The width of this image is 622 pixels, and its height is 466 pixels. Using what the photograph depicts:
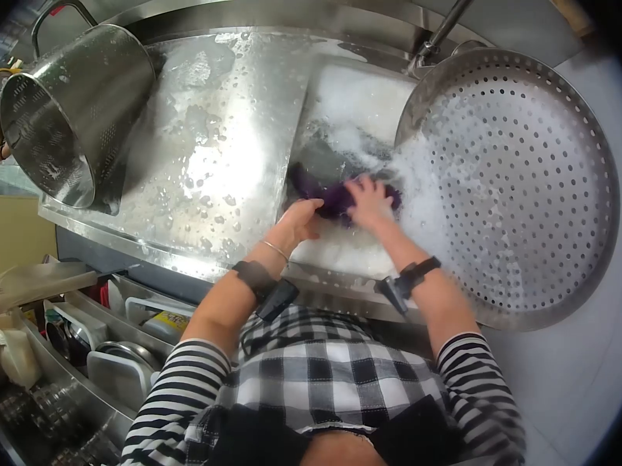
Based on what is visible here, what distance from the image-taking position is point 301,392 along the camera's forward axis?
191 mm

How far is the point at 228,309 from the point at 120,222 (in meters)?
0.451

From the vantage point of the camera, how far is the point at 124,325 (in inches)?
28.66

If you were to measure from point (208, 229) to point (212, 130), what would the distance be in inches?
8.92

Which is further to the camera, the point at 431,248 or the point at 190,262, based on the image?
the point at 431,248

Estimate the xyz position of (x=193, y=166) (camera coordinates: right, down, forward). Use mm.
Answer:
(-261, -152, 474)

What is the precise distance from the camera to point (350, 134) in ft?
1.670

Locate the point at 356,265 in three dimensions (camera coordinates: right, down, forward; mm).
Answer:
(100, 70, 517)

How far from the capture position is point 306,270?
0.490m

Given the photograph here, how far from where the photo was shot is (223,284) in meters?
0.316

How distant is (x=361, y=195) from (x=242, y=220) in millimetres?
251

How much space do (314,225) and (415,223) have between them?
24.0cm

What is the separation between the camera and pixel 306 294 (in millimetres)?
558

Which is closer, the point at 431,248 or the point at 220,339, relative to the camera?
the point at 220,339

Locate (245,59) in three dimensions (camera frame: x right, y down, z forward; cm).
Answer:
(-15.5, -43.8, 46.5)

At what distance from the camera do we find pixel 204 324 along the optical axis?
275 millimetres

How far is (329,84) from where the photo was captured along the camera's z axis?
0.501m

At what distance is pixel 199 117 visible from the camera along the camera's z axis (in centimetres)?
46.7

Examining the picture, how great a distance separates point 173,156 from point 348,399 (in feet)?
1.866

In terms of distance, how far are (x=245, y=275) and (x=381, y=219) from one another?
0.263 m
